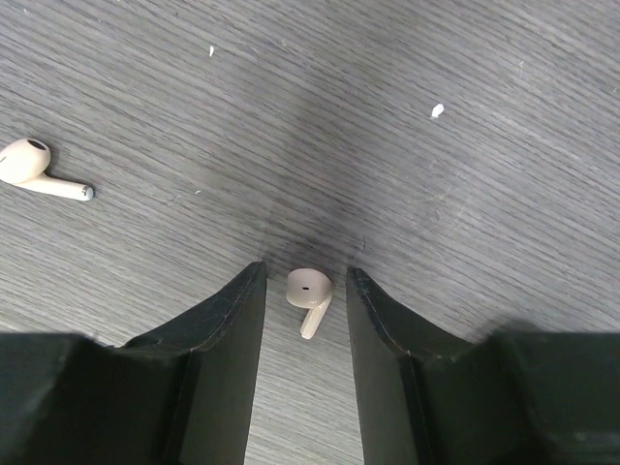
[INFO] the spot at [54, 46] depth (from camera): 12.9 cm
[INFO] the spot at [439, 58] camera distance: 12.6 cm
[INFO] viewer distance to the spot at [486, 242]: 14.5 cm
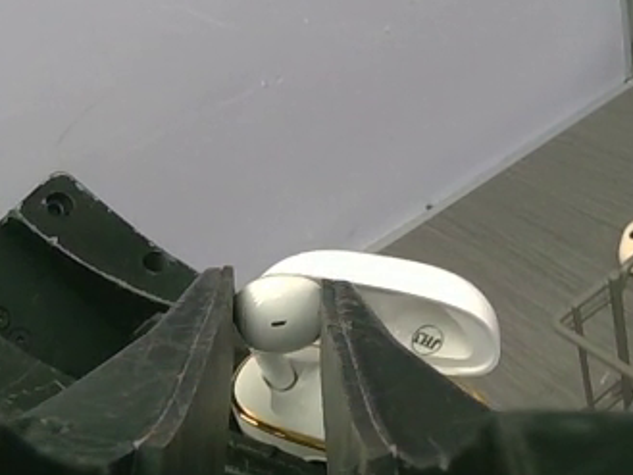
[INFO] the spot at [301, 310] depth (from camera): 14.4 cm
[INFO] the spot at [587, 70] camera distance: 84.1 cm
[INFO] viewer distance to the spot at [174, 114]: 62.6 cm
